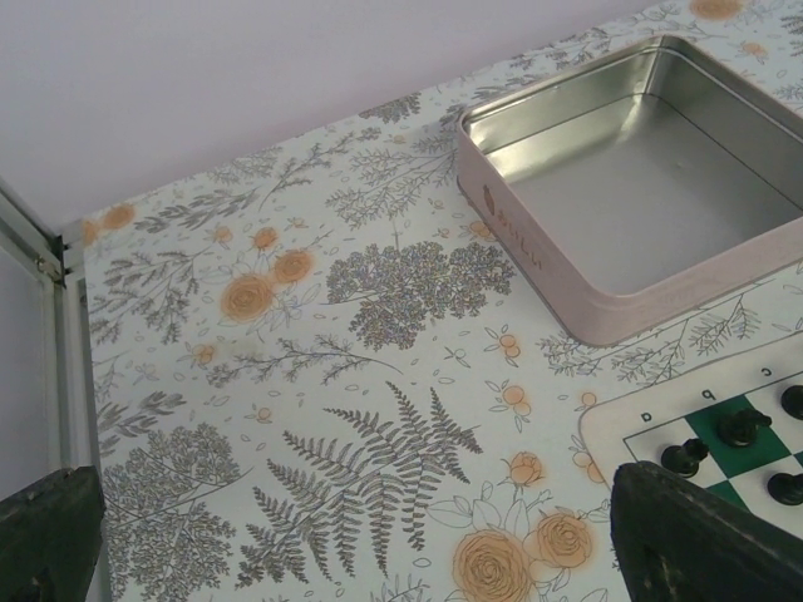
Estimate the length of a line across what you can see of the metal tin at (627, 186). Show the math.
Physical size ≈ 19.3 cm
Edge pixels: (505, 242), (792, 112)
Size in pixels = √((792 - 505)² + (242 - 112)²) = 315 px
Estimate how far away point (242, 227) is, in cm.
43.9
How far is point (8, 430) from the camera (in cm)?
38.0
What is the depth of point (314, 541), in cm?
30.2
